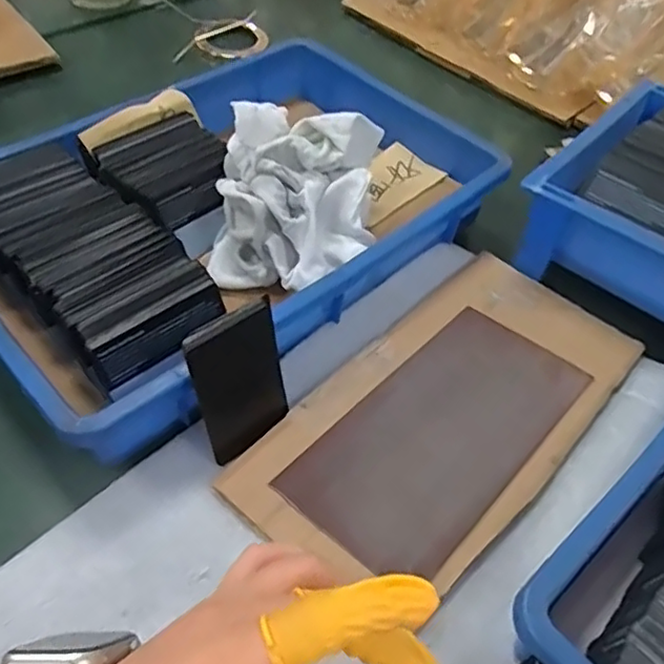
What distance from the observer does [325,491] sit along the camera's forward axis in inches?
13.85

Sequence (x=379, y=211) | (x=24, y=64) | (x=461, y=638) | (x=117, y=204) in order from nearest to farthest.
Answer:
(x=461, y=638) → (x=117, y=204) → (x=379, y=211) → (x=24, y=64)

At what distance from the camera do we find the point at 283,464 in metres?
0.36

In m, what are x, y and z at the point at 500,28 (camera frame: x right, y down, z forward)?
(0.175, -0.315, 0.659)

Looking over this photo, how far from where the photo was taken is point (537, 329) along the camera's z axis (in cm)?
44.4

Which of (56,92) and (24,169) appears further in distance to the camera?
(56,92)

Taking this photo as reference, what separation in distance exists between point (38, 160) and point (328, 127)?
0.659ft

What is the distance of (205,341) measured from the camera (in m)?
0.32

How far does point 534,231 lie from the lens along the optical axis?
0.46 m

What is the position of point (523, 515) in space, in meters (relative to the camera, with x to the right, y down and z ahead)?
(0.109, 0.105, 0.361)

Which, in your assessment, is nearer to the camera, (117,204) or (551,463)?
(551,463)

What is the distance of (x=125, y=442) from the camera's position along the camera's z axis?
0.34 meters

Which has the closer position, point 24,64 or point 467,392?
point 467,392

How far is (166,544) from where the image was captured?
337 millimetres

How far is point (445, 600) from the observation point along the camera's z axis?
12.90 inches

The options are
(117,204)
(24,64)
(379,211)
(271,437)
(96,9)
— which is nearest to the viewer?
(271,437)

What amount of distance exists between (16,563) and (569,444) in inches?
12.51

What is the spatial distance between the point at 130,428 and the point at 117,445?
16 mm

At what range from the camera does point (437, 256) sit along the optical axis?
1.567 ft

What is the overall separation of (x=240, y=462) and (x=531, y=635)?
0.17m

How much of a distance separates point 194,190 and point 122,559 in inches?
9.86

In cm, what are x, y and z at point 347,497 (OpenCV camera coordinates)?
(0.8, 9.2, 35.0)

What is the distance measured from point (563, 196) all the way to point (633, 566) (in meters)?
0.23
